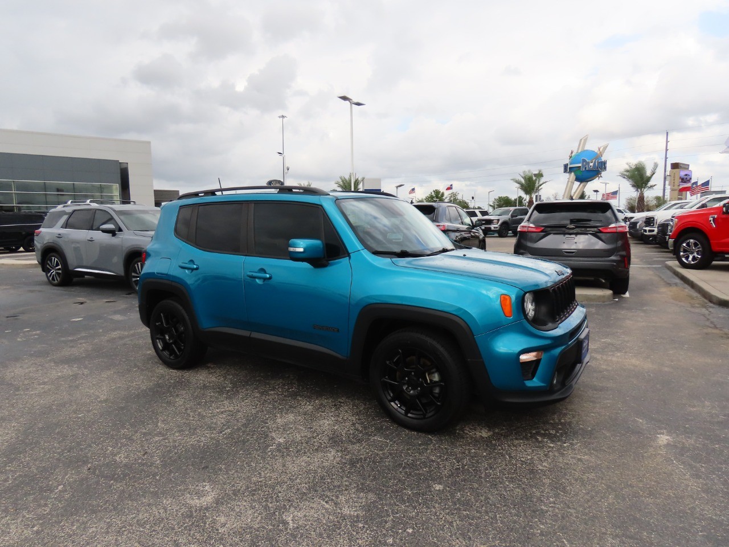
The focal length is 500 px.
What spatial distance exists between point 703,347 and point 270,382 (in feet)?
15.3

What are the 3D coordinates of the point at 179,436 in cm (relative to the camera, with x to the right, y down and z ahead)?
(-129, 114, 346)

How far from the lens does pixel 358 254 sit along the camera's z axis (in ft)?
11.8

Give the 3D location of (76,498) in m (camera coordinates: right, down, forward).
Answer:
(-1.59, 1.24, 2.74)

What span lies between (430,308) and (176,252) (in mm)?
2755

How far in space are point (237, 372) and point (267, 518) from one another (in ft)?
7.92

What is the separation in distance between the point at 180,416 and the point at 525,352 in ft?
8.51

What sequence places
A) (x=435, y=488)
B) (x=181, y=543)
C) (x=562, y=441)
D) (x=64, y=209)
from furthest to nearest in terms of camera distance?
(x=64, y=209)
(x=562, y=441)
(x=435, y=488)
(x=181, y=543)

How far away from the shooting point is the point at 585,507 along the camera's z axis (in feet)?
8.50

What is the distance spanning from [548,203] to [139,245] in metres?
7.25

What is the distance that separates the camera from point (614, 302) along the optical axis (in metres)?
8.06

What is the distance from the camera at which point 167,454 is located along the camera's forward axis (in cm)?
321

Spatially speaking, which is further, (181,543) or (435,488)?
(435,488)

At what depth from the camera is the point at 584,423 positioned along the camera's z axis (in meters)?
3.57

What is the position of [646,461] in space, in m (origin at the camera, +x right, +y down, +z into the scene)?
(1.73, 1.15, 3.04)

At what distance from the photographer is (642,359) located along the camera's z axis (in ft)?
16.6

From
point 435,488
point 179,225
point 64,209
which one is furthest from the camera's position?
point 64,209

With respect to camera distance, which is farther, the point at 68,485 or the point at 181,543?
the point at 68,485

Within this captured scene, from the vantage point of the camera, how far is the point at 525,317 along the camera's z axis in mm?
3117

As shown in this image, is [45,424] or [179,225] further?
[179,225]

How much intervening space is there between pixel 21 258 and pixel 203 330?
53.4 feet

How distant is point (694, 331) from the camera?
6.12m

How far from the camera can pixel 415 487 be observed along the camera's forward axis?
280 centimetres
